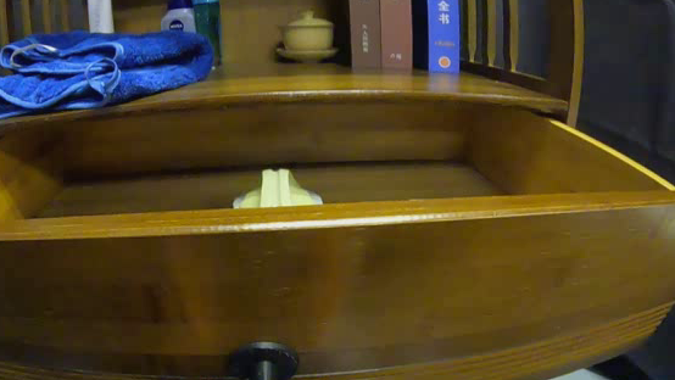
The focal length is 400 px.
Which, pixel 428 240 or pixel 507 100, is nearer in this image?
pixel 428 240

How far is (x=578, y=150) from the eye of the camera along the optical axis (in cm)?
28.2

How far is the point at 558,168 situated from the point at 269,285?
29.0 centimetres

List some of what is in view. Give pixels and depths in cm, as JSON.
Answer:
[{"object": "countertop", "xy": [332, 90], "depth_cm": 28.0}]

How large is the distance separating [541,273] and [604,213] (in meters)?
0.039

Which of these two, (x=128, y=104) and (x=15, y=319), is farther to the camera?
(x=128, y=104)

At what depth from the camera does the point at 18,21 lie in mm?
305

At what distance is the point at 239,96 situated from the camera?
0.267m

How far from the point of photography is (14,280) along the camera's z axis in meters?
0.105

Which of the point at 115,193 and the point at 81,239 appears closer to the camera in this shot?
the point at 81,239

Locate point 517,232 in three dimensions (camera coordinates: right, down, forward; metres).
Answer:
(0.063, 0.015, 0.129)

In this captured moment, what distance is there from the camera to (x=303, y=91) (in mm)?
276

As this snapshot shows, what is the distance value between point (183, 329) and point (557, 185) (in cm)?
31.6

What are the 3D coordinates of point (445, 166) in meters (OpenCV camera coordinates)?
(0.122, -0.032, 0.438)

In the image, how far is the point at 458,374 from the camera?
14.7 cm

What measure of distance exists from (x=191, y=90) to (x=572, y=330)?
0.318 metres

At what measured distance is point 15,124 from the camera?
23.6 cm

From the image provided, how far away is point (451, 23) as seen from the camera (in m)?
0.420
